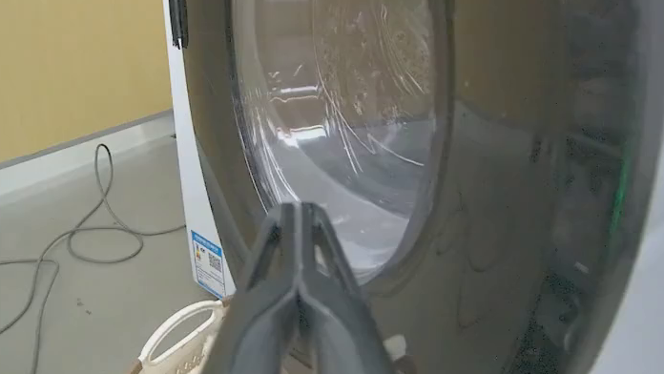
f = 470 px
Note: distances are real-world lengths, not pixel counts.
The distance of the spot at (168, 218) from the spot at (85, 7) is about 0.512 m.
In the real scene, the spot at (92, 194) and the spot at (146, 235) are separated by 0.232 m, point to point.
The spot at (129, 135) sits 1.212 m from the camera.
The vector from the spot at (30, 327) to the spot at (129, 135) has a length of 0.632 m.
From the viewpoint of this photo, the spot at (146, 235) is 0.927 m away.
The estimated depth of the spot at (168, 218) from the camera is 0.978 m.
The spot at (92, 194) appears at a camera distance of 1.046 m.
